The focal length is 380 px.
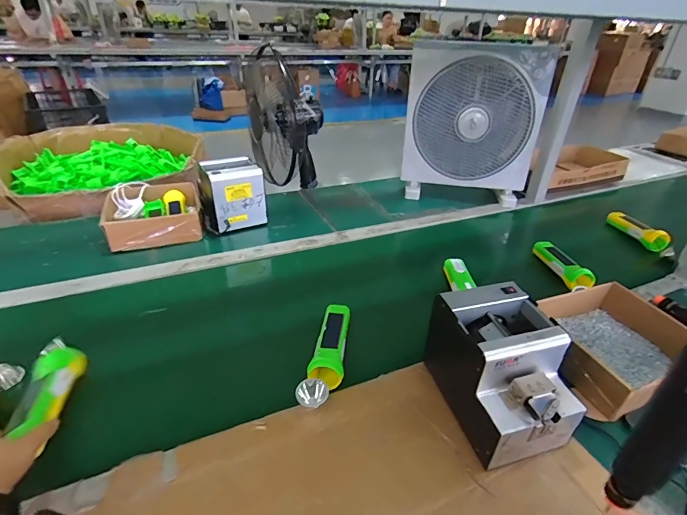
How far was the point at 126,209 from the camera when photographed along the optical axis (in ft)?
3.015

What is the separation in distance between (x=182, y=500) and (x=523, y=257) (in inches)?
39.48

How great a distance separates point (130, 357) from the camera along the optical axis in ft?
2.067

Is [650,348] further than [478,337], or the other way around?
[650,348]

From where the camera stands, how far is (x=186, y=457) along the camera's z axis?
469 millimetres

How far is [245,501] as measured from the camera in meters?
0.433

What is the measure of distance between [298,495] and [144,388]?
0.298m

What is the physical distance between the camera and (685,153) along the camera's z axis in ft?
4.848

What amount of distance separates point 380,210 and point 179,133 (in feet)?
3.166

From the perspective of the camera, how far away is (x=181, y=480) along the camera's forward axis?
1.467 ft

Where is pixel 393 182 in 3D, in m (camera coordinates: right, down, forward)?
(0.155, -0.232, 1.176)

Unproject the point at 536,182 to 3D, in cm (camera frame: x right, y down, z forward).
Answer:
(57.5, -22.2, 111.7)

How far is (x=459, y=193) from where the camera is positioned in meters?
1.119

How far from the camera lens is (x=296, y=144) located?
120.9 centimetres

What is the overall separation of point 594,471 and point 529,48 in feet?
2.903

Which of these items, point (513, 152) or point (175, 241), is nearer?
point (175, 241)

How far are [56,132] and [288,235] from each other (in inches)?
45.84

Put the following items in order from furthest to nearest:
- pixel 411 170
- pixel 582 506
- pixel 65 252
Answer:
pixel 411 170, pixel 65 252, pixel 582 506

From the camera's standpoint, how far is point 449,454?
483 millimetres

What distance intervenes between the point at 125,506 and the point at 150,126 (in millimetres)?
1551

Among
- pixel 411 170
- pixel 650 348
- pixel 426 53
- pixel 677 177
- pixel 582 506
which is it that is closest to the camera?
pixel 582 506

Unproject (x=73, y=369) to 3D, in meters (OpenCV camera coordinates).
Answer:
(-0.377, 0.157, 0.554)

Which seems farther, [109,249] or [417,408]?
[109,249]
